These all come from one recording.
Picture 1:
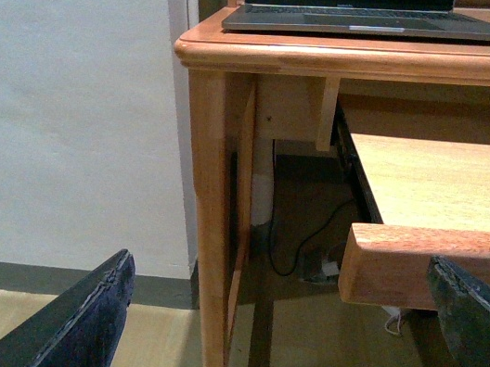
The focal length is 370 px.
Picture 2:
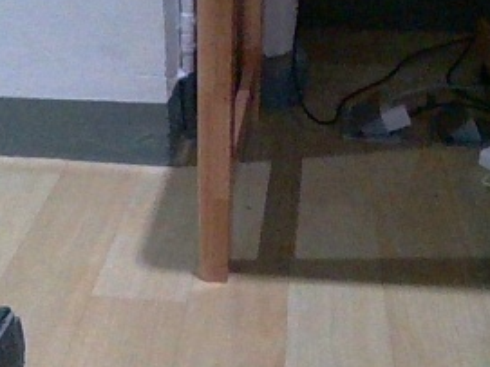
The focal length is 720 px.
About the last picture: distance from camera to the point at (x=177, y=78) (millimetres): 1200
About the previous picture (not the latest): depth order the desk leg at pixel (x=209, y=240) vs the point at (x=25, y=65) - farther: point at (x=25, y=65)
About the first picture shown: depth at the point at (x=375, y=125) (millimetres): 376
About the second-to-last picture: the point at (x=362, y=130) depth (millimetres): 363
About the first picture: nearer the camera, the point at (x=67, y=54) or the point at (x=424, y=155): point at (x=424, y=155)
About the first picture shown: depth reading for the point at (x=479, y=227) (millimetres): 239
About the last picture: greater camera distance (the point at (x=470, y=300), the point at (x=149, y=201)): point at (x=149, y=201)
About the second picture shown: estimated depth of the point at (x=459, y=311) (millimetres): 872
